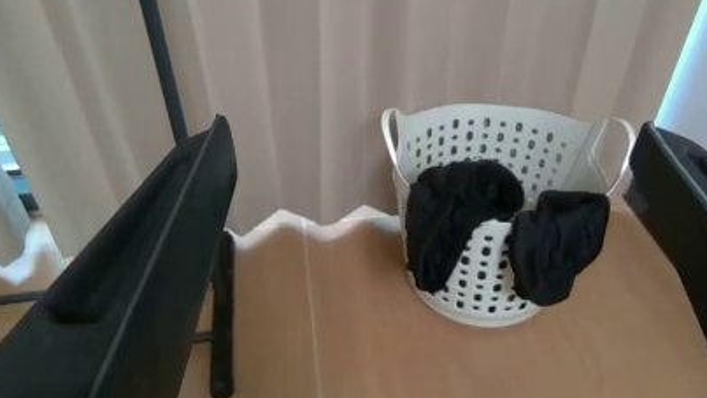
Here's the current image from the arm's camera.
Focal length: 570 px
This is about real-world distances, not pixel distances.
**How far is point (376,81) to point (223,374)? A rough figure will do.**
25 inches.

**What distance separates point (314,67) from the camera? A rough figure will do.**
42 inches.

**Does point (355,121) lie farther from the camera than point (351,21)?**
Yep.

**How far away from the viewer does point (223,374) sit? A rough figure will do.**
42 inches.

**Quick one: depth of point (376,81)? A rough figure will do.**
45 inches.

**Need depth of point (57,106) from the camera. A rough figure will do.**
42 inches.

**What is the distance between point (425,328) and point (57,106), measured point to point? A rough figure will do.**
32 inches.

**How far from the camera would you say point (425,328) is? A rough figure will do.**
45 inches.

